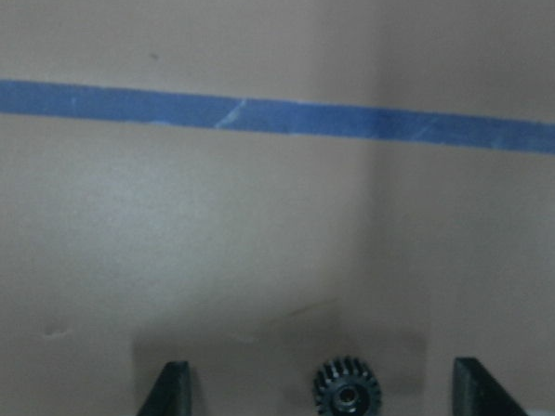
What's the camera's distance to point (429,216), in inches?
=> around 5.7 in
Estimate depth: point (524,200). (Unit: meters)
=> around 0.145 m
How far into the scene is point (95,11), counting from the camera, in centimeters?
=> around 13.2 cm
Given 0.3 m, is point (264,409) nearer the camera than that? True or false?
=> true
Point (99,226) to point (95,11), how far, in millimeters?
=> around 66 mm
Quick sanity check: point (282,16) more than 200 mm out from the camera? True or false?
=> false
